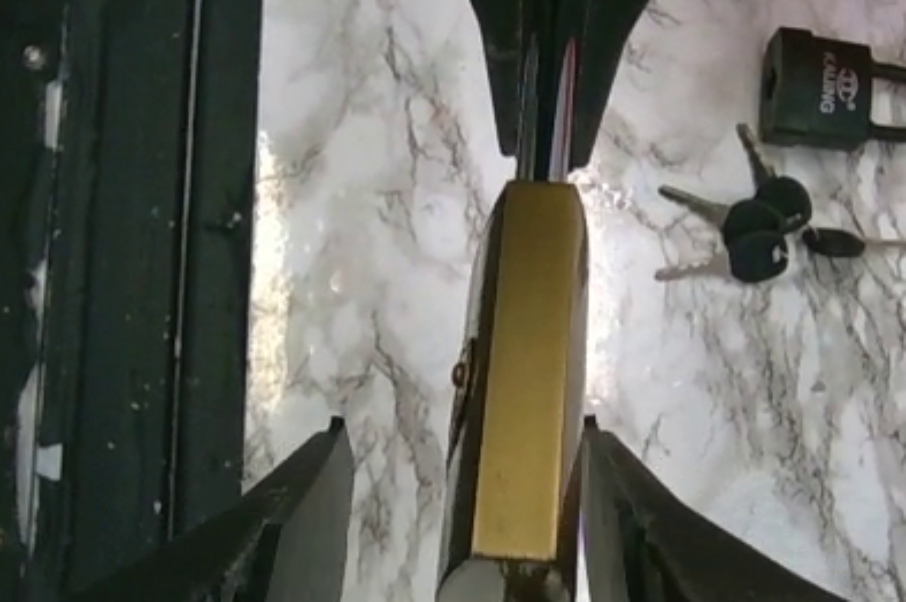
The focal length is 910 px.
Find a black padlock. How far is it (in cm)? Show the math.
Location: (819, 79)
Opposite edges: (846, 150), (854, 45)
Size in pixels = sqrt((854 - 846)^2 + (150 - 45)^2) = 105 px
True size: about 5.2 cm
Depth = focal length * true size / size in pixels = 910 * 5.2 / 105 = 45.1 cm
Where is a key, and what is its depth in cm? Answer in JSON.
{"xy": [824, 240], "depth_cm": 43.7}
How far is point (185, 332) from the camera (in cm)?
43.9
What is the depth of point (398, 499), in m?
0.422
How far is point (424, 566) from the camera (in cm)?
41.6
